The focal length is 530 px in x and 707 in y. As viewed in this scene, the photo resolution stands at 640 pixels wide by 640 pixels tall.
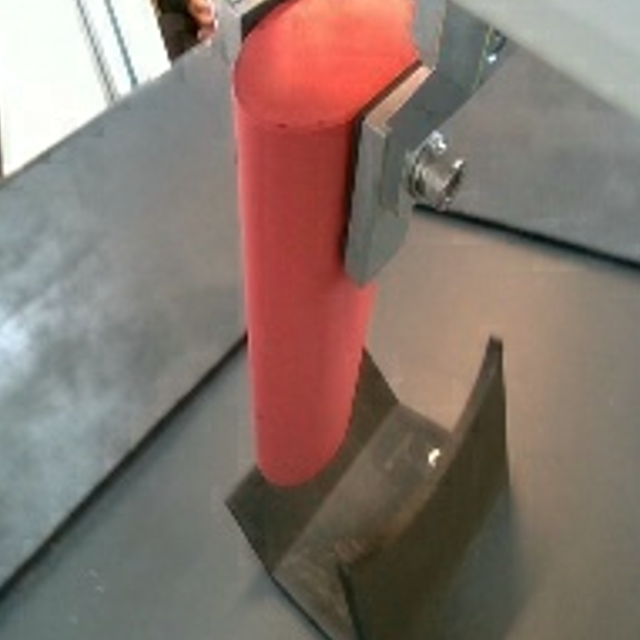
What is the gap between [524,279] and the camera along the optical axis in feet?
1.349

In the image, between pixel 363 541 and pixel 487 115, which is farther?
pixel 487 115

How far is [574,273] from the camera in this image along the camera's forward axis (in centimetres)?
40.1

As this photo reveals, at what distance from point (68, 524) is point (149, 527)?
69 mm

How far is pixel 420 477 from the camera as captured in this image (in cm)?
31.4

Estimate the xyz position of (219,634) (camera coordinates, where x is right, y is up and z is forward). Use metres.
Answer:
(-0.056, -0.131, 0.290)

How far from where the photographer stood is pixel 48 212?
1.360 feet

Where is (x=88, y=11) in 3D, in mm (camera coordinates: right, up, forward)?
(-229, 230, 497)

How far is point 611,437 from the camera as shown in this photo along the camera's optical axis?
309 mm

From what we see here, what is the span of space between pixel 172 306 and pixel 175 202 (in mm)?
75

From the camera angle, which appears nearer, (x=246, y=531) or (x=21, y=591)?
(x=246, y=531)

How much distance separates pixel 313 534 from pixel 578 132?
31.1 cm

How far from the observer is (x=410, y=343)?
1.312 feet

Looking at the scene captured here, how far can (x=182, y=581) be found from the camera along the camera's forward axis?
1.041ft

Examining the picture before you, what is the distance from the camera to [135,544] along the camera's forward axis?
1.128ft

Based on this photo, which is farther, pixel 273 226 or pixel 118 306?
pixel 118 306

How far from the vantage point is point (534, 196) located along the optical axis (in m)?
0.436

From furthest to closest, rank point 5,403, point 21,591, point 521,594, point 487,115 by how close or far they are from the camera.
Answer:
point 487,115
point 5,403
point 21,591
point 521,594

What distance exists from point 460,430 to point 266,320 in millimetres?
132

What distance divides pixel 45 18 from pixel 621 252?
20.70 inches

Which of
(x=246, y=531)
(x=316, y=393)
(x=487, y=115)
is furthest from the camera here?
(x=487, y=115)

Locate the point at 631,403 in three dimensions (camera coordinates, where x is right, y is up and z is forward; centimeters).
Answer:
(18.2, -3.7, 32.0)

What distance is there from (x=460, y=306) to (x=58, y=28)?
0.429m
